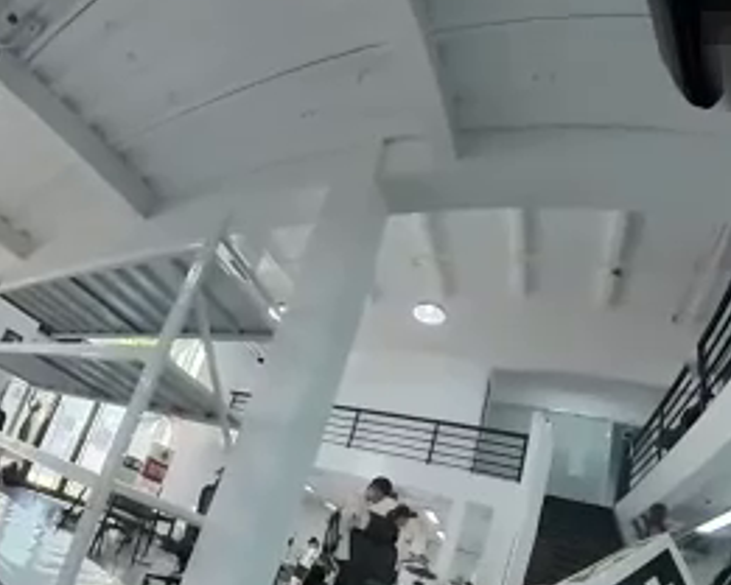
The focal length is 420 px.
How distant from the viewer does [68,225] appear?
3331 mm

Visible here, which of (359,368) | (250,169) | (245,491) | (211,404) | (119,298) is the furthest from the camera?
(359,368)

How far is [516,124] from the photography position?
2.059 metres

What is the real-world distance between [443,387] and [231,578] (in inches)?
292.25

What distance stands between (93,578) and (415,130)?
8.204 ft

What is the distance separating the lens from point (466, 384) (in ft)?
26.661

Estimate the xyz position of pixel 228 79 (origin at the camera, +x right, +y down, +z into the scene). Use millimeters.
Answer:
(-612, -1106, 2112)

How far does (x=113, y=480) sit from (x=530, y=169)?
6.465 feet

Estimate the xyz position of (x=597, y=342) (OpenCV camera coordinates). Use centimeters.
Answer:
(410.9, 67.4, 767.4)

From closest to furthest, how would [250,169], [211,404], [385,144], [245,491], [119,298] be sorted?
1. [245,491]
2. [211,404]
3. [119,298]
4. [385,144]
5. [250,169]

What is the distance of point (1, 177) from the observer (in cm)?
283.0

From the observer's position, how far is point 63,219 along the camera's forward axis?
3271 mm

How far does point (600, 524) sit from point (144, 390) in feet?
22.171

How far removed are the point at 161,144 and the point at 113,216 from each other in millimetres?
971

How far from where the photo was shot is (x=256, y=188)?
2.486 metres

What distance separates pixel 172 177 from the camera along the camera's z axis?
272.0cm

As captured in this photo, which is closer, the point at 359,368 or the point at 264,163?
the point at 264,163

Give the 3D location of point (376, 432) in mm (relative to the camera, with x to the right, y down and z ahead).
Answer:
(297, 2586, 7926)

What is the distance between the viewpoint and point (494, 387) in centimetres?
838.4

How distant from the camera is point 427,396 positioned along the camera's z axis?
8160 mm

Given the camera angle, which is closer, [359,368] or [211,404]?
[211,404]

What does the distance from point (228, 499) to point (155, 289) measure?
3.252ft

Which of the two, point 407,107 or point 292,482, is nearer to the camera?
point 292,482
